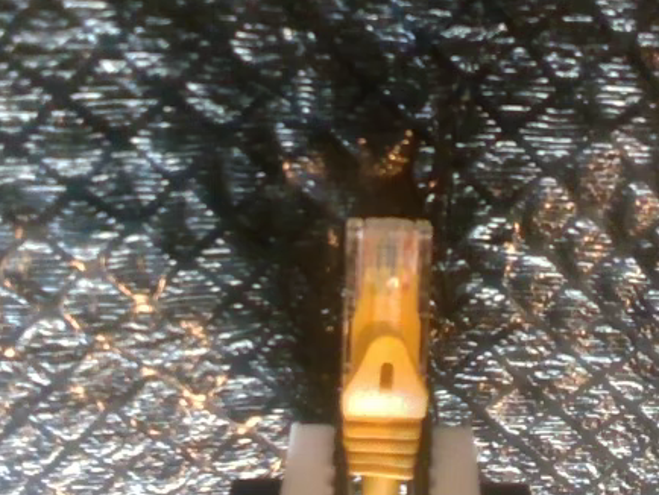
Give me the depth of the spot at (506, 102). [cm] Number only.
11.5
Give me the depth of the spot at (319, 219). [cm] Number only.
12.4
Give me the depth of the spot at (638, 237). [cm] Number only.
12.9
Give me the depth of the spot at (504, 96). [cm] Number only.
11.5
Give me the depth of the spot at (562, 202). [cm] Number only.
12.5
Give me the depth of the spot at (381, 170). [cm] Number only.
12.0
